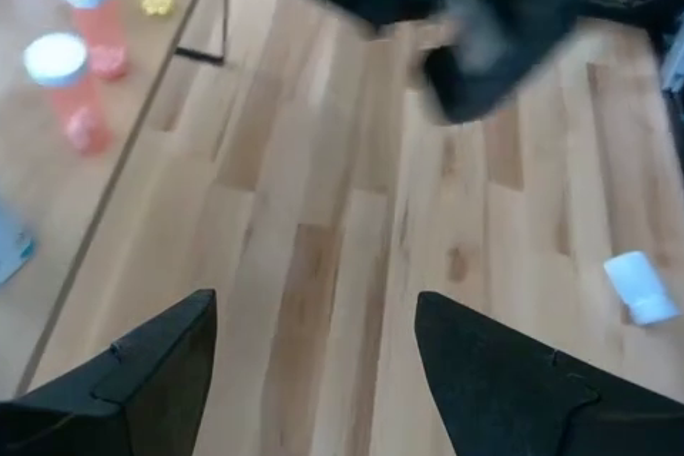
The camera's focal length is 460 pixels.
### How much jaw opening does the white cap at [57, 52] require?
27 mm

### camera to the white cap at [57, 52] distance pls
210 mm

